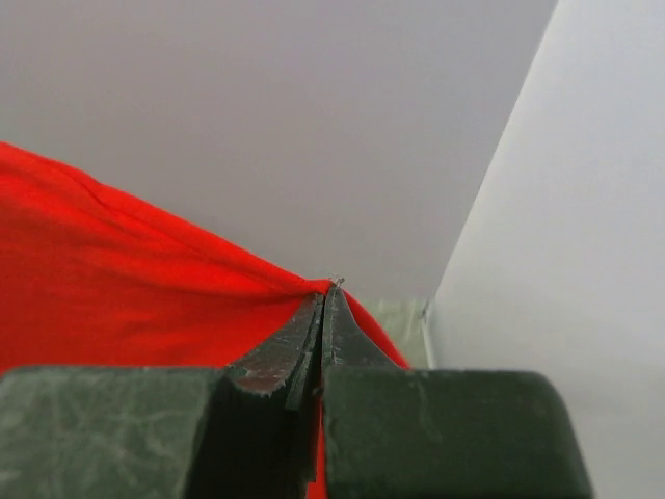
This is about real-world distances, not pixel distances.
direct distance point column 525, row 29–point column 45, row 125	59cm.
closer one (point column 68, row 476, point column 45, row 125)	Point column 68, row 476.
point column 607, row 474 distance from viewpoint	31cm.
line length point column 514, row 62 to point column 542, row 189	16cm.
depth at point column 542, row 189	43cm.
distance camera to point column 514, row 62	47cm.
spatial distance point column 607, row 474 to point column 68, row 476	40cm.
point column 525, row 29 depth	44cm.
